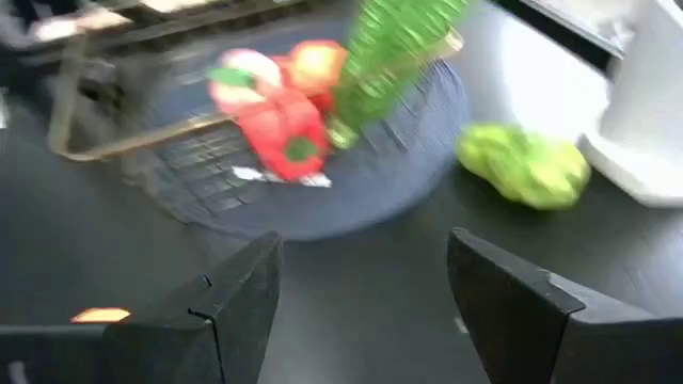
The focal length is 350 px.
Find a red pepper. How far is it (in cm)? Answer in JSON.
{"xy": [281, 123], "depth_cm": 29.7}
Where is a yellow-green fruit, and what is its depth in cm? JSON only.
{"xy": [535, 166], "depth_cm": 26.6}
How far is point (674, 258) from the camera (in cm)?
26.5
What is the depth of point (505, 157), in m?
0.283
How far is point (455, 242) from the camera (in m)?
0.100
